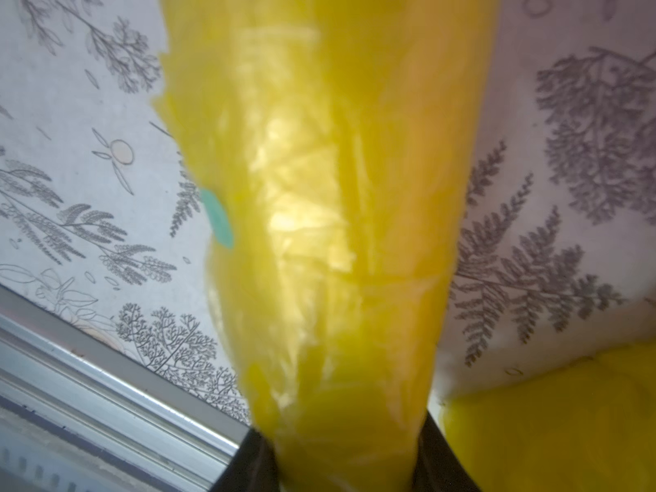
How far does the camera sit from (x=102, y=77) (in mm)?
90

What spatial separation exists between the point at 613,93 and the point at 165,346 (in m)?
0.18

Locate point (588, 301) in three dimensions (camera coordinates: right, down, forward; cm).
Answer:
(8.9, 1.8, 9.0)

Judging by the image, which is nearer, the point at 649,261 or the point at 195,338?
the point at 649,261

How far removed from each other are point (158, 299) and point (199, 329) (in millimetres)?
21

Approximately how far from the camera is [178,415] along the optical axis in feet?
0.48

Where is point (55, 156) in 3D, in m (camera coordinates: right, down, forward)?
(-0.097, -0.030, 0.103)

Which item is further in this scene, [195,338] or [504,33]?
[195,338]

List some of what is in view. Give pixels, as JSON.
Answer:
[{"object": "yellow roll", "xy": [328, 212]}]

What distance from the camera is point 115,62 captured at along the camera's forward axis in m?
0.09

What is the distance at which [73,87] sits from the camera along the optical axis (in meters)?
0.09

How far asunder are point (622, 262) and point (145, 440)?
23.0cm

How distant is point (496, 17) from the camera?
6.6 cm

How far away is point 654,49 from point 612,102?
0.01 meters

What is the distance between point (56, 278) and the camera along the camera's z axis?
0.12 meters

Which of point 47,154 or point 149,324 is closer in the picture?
point 47,154

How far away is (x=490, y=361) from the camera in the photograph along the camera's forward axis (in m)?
0.10

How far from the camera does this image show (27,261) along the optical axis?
125 millimetres
